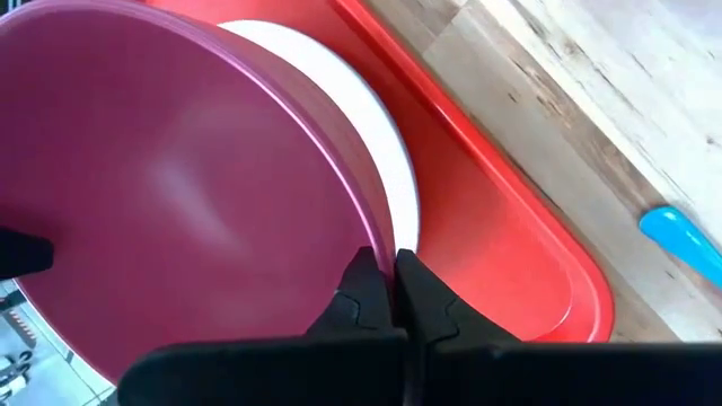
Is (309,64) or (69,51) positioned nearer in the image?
(69,51)

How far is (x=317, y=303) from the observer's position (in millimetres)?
144

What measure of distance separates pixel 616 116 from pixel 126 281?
0.829 feet

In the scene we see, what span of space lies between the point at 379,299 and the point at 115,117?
0.126 metres

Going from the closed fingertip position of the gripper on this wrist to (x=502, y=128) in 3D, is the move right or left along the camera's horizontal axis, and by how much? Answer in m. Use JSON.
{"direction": "right", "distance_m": 0.074}

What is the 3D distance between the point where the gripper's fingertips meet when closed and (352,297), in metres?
0.037

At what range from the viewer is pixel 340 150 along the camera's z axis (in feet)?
0.266

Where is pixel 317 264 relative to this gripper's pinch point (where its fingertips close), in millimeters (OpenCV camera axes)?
(-28, 4, 35)

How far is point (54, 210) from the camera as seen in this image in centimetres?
14.6

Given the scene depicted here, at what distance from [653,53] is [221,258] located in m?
0.226

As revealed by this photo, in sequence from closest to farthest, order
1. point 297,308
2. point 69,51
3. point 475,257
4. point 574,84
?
point 69,51 → point 297,308 → point 574,84 → point 475,257

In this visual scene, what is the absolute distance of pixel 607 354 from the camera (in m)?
0.035

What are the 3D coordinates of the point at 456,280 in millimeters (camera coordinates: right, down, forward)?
(70, 55, 274)

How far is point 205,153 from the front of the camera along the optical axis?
0.152 meters

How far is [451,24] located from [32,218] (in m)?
0.224

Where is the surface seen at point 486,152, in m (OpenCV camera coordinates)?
(0.071, -0.031, 0.209)

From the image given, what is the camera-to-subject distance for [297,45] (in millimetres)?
222

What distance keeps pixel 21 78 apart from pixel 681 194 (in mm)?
288

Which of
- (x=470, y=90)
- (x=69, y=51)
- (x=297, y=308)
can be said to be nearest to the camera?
(x=69, y=51)

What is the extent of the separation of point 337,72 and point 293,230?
4.45 inches

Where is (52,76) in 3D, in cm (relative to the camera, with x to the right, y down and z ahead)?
(-10.1, -4.2, 11.7)

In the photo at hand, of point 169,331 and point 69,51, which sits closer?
point 69,51

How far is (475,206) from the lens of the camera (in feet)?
0.802

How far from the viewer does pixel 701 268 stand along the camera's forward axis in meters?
0.196

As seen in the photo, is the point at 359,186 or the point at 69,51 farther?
the point at 69,51

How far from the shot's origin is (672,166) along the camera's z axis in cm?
18.7

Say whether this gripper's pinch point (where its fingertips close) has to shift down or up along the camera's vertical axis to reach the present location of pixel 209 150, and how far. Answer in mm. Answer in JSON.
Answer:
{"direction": "up", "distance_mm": 42}
